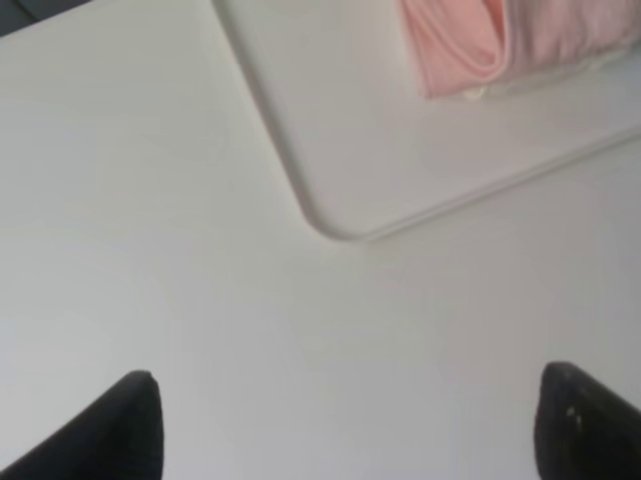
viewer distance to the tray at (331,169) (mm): 403
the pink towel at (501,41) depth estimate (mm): 350
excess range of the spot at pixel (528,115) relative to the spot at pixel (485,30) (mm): 53
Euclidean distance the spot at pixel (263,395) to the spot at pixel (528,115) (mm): 252
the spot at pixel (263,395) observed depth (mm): 388
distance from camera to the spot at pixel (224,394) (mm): 389
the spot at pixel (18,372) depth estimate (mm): 393
